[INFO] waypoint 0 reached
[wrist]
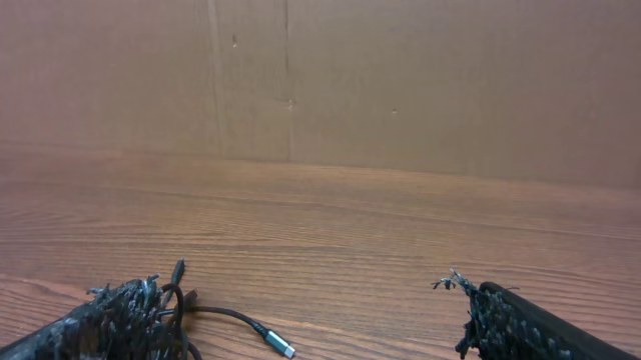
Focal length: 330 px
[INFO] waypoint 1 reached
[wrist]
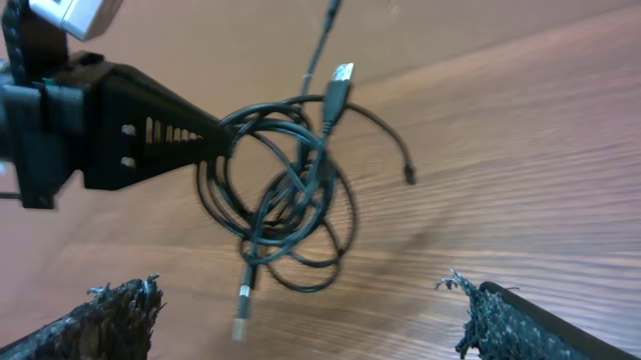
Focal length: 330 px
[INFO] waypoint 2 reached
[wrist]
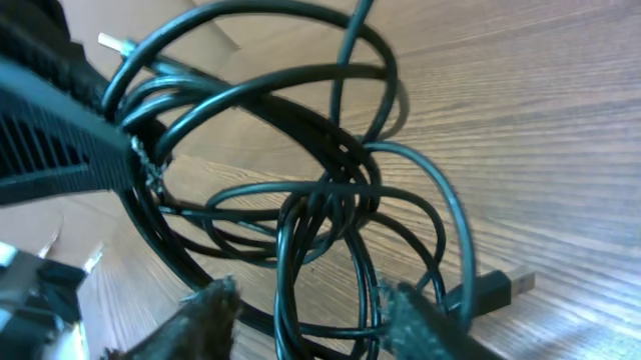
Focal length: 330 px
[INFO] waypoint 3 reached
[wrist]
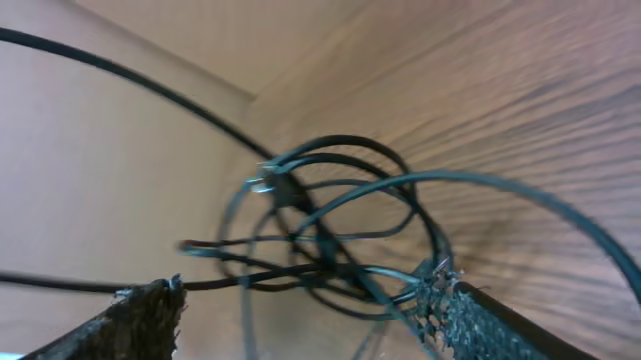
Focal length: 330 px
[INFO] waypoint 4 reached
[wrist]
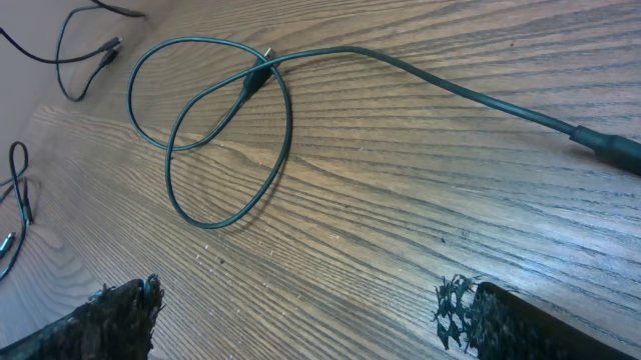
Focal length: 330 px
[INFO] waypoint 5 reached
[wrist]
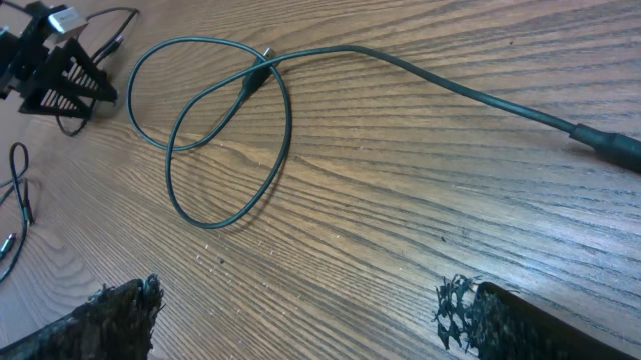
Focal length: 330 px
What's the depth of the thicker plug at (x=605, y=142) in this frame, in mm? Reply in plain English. About 127 millimeters from the camera.
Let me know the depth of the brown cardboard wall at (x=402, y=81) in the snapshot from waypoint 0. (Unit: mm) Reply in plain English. That's 557 millimeters.
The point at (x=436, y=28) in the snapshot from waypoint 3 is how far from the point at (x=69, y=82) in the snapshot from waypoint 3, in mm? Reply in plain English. The distance is about 846 millimeters.
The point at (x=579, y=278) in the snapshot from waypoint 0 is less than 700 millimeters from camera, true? yep
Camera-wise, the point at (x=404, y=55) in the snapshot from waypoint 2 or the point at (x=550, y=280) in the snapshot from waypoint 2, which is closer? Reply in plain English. Pretty sure it's the point at (x=550, y=280) in the snapshot from waypoint 2.
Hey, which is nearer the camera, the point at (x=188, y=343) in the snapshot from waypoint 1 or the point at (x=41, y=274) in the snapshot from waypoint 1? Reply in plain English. The point at (x=188, y=343) in the snapshot from waypoint 1.
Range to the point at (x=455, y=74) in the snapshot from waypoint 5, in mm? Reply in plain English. Maybe 185 millimeters.
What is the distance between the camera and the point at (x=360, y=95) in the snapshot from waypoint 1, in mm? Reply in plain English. About 617 millimeters from the camera.
